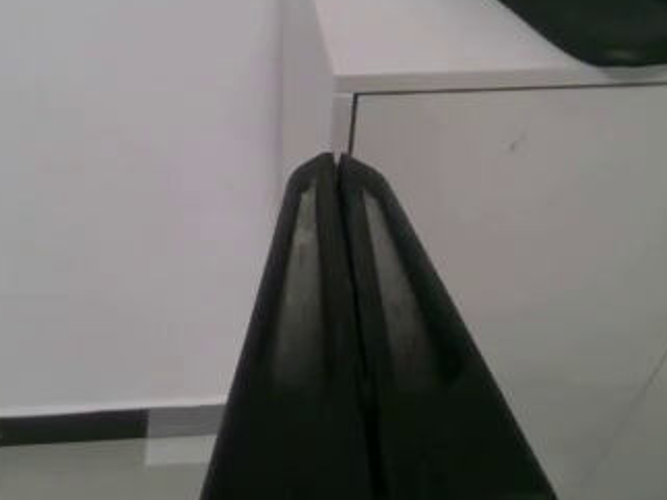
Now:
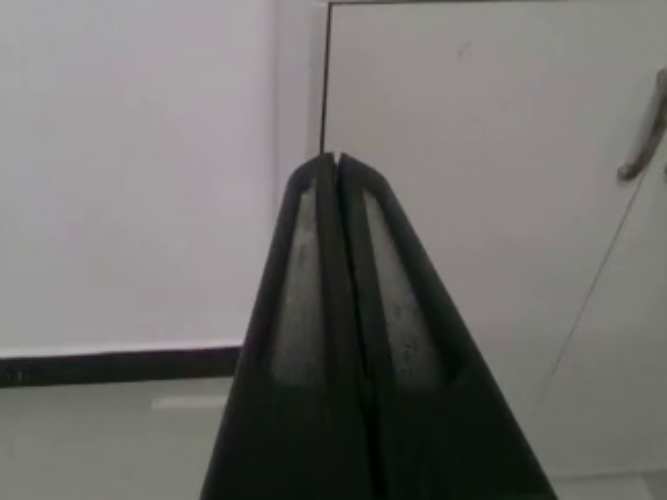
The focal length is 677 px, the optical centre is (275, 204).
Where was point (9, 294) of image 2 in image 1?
out of view
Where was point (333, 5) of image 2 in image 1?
[359, 96]
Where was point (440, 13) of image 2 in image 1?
[492, 104]
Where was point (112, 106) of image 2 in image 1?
[96, 160]
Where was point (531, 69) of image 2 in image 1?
[598, 164]
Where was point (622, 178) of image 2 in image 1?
out of view
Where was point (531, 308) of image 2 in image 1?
[575, 408]
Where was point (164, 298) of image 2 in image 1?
[156, 357]
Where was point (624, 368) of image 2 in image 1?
out of view
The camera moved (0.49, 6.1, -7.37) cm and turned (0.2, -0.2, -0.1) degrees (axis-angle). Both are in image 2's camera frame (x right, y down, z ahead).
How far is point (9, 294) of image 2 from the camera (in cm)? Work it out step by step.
In image 1: out of view, so can't triangulate
Estimated depth ≈ 83.5 cm
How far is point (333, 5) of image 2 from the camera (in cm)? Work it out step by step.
In image 1: (359, 96)
Lens distortion: small
With the camera's turn undone = (359, 96) rotated by (-0.2, 0.2, 0.1) degrees = (362, 99)
Shift in y = 99 - 5 = 94 px
Pixels from centre = 99 - 204 = -105 px
Depth = (focal length × move down - pixels from centre × move ahead) / shift = (677 × 6.1 - (-105) × (-7.37)) / 94 = (4129.7 - 773.85) / 94 = 3355.85 / 94 = 35.7 cm
